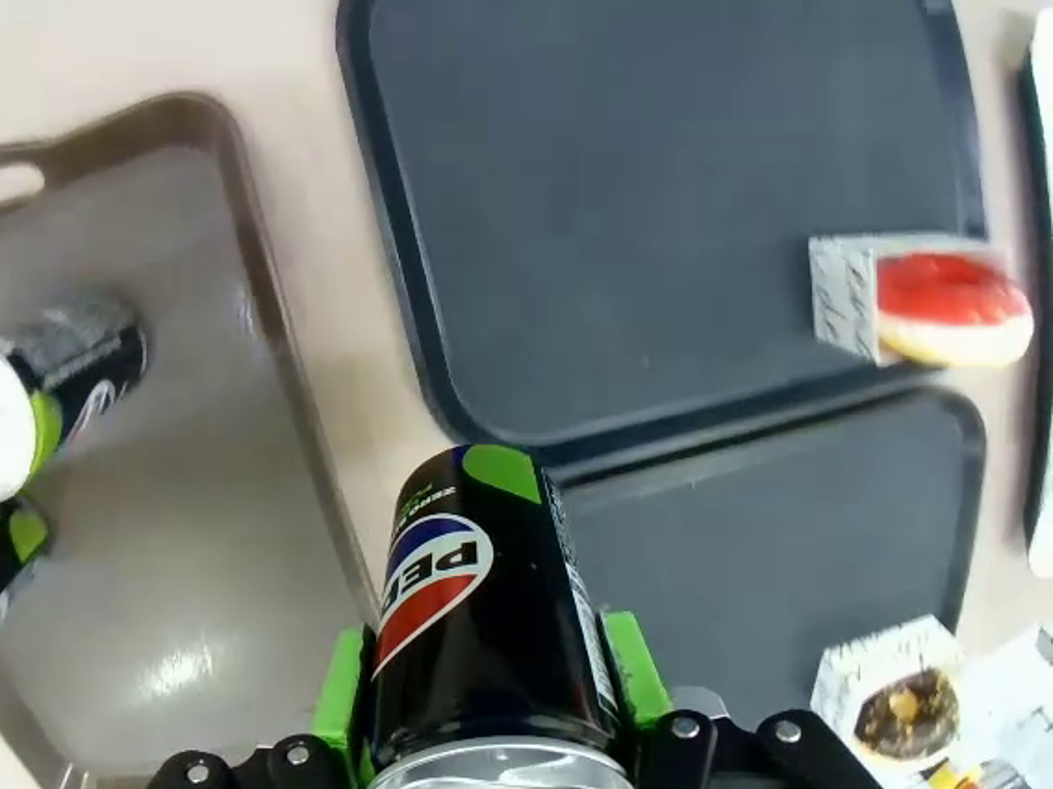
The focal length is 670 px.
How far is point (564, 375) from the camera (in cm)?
31.3
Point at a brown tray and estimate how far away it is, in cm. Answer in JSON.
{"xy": [186, 606], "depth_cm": 34.2}
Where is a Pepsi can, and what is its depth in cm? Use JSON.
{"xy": [494, 721], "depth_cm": 11.0}
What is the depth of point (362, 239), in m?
0.285
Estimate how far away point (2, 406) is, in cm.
17.9
